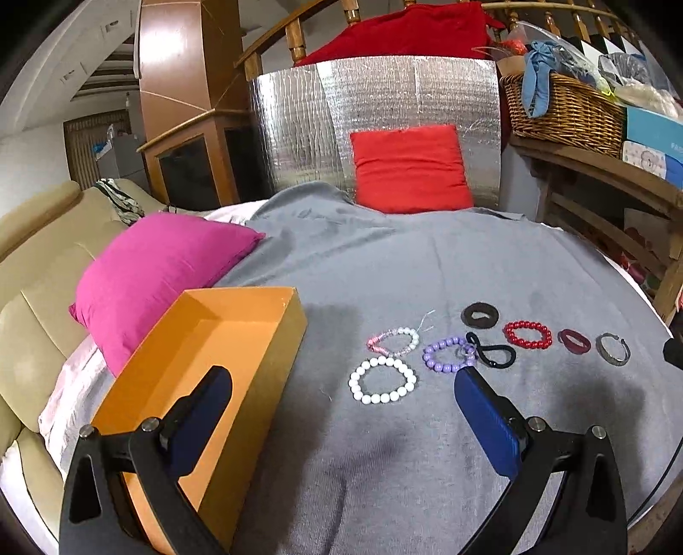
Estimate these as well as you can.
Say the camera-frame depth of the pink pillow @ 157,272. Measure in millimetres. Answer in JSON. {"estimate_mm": 370}
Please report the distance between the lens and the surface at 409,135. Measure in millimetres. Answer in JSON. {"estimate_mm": 826}
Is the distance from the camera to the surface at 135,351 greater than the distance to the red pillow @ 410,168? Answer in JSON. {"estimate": false}
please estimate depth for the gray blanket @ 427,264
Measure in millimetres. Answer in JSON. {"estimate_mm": 451}
